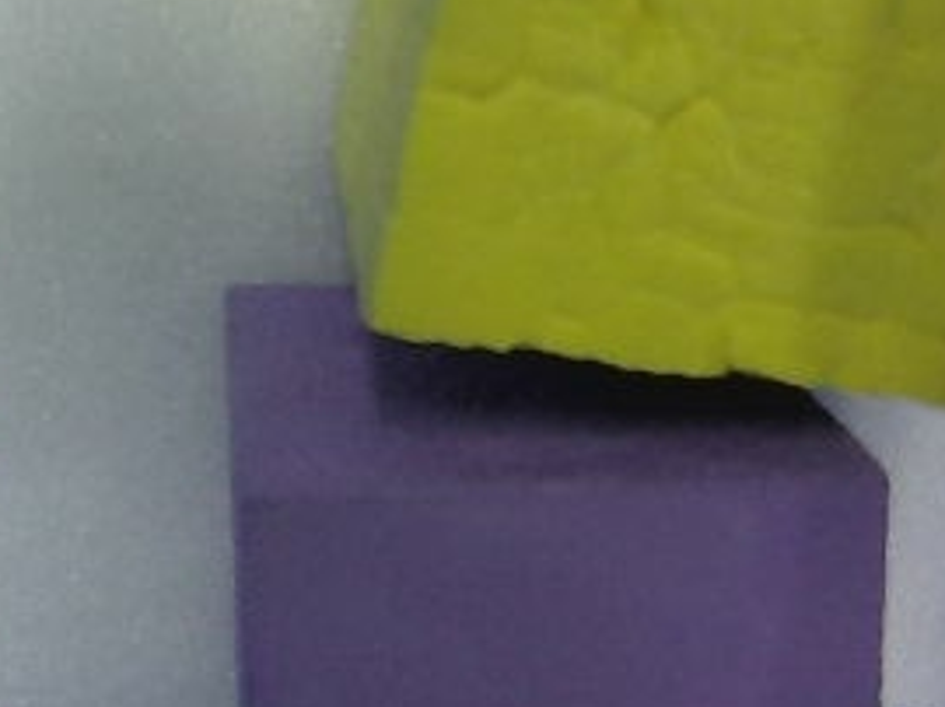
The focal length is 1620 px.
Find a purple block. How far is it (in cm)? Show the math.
Position in the image: (558, 607)
Edges: (243, 661), (876, 661)
Span in pixels = 876 - 243 = 633 px
Physical span ~ 5.7 cm
Depth = focal length * physical span / span in pixels = 1620 * 5.7 / 633 = 14.6 cm
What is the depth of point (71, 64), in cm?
19.0
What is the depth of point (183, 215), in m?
0.196
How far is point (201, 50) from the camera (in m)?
0.190
